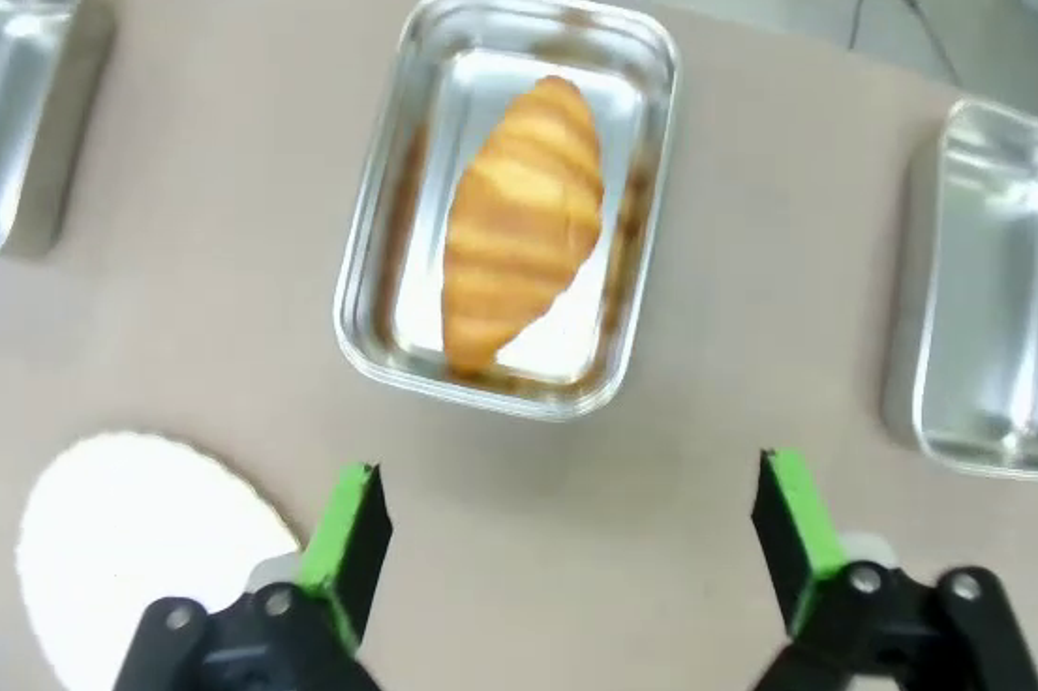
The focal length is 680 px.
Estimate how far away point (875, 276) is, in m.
0.333
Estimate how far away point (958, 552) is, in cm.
31.8
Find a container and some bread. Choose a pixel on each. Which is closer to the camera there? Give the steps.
Container: at (479, 44), depth ≈ 33.1 cm
Bread: at (524, 218), depth ≈ 29.1 cm
Comparison: 29.1 < 33.1
Closer: bread
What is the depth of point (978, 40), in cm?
126.4
